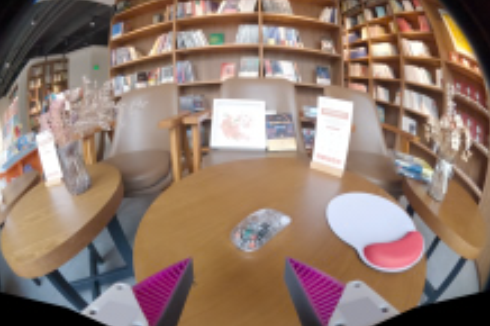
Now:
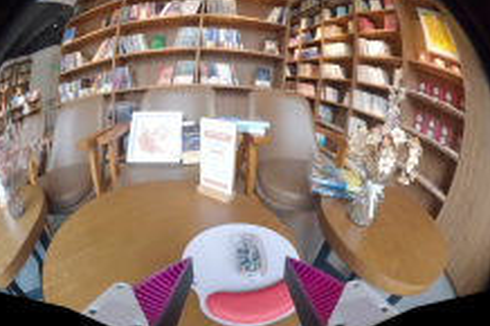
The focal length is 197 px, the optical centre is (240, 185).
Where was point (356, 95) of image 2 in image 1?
[406, 95]
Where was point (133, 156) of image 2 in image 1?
[216, 141]
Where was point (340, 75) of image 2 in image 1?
[389, 75]
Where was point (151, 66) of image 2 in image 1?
[212, 62]
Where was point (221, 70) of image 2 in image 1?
[284, 68]
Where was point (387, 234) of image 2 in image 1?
[454, 210]
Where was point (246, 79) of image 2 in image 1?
[307, 77]
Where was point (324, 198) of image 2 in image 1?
[408, 179]
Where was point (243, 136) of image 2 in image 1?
hidden
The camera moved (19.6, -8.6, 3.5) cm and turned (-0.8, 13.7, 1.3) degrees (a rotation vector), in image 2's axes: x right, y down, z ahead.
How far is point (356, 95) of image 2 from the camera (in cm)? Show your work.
Match in image 1: (406, 95)
Lens distortion: too large to triangulate
Depth ≈ 195.4 cm
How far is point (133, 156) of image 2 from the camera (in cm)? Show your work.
Match in image 1: (216, 141)
Lens distortion: too large to triangulate
Depth ≈ 93.2 cm
